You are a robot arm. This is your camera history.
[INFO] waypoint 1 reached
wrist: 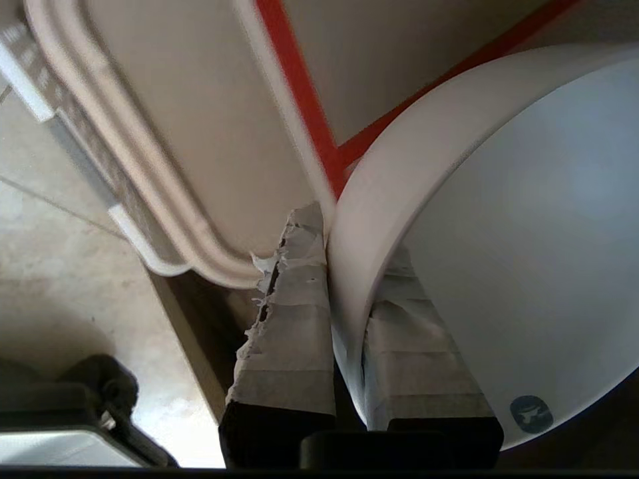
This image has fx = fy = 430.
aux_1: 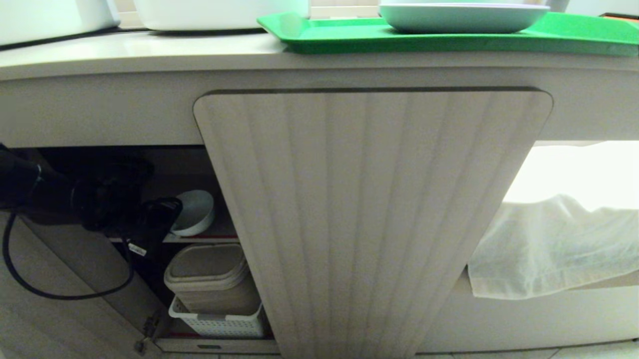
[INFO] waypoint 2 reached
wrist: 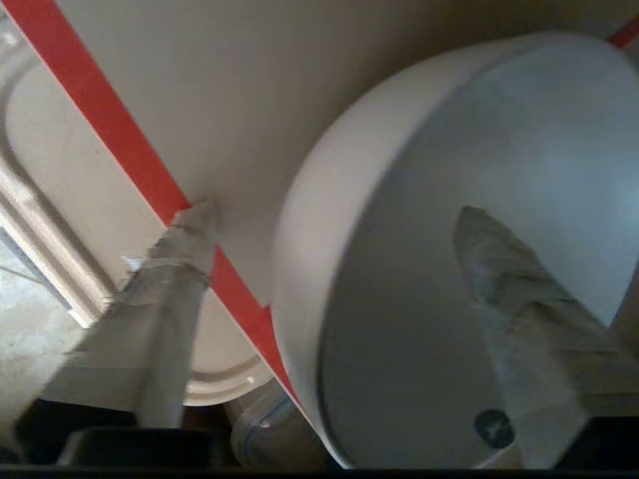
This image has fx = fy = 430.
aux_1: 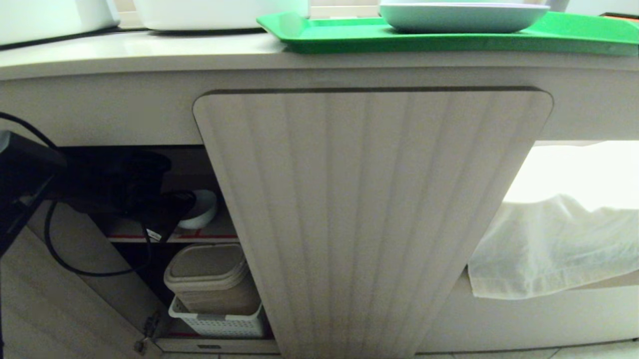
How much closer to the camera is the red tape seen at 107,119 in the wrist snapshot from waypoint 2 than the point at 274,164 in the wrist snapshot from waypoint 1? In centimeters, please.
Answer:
16.1
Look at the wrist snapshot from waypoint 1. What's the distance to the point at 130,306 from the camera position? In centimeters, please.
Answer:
68.0
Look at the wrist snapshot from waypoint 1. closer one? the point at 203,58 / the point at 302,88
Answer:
point at 302,88
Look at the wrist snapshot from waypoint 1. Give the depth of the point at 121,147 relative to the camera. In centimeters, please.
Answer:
22.6
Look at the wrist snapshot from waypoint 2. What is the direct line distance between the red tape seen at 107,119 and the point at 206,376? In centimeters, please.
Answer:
18.5
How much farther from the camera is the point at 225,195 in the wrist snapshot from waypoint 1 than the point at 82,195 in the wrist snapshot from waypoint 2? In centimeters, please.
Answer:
5.5
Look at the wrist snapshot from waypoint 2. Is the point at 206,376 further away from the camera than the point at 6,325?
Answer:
no
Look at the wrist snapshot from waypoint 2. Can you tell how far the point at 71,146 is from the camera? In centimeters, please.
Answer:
19.8
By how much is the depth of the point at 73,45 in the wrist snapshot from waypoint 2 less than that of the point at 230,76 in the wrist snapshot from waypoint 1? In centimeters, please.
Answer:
14.3
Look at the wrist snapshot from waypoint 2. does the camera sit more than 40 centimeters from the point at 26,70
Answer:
no
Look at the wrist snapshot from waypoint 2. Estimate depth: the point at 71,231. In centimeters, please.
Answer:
20.5
